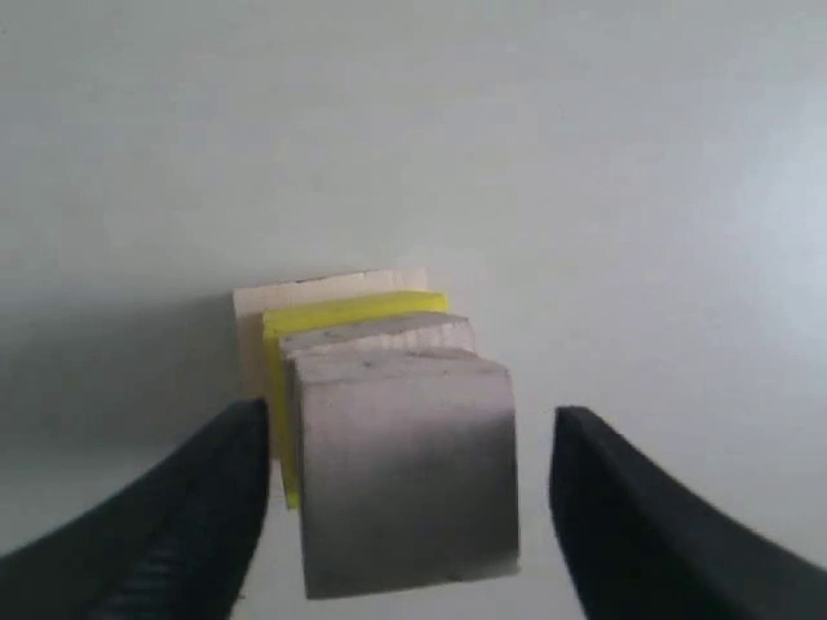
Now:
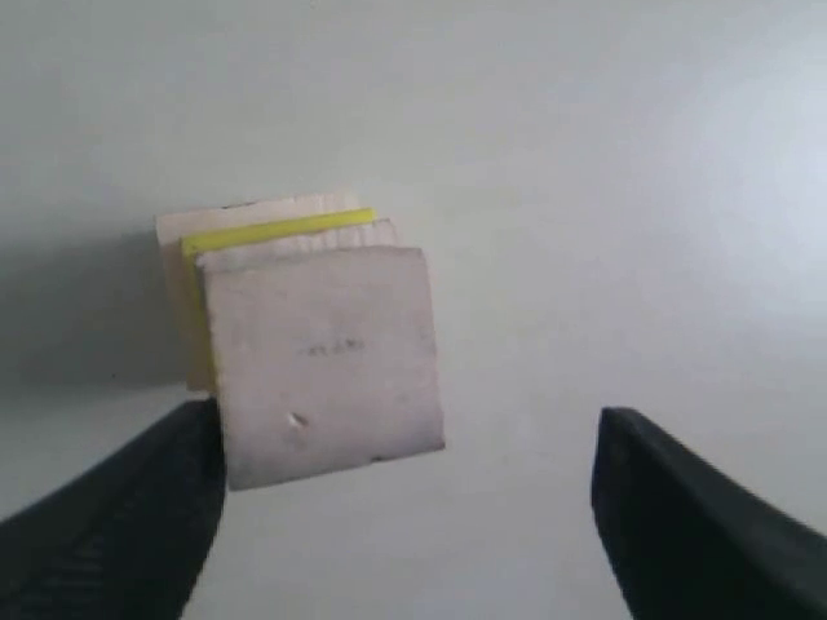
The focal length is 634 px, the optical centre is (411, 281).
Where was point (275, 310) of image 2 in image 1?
[365, 426]
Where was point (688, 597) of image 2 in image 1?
on the gripper
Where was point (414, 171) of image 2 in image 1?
[478, 245]
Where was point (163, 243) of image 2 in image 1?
[240, 314]
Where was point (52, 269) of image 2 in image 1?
[131, 326]
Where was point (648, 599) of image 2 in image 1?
on the gripper
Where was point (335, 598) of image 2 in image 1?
out of view
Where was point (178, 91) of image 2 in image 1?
[261, 163]
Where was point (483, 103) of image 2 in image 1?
[550, 182]
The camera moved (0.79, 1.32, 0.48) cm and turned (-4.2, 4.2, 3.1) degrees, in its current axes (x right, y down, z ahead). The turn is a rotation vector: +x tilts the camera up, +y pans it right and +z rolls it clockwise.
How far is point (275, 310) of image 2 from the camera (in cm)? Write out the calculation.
Same point in image 1: (365, 426)
Lens distortion: small
Corrected for the turn = (365, 426) rotated by (4.2, -4.2, -3.1) degrees = (326, 382)
Shift in y = 382 - 310 = 72 px
Pixels from centre = 382 - 281 = 101 px
Depth = (focal length * move down - pixels from centre * move ahead) / shift = (634 * 1.32 - 101 * 0.48) / 72 = (836.88 - 48.48) / 72 = 788.4 / 72 = 10.9 cm
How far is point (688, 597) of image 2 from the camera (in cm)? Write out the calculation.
Same point in image 1: it moves with the camera, so can't triangulate
Depth: about 8.6 cm
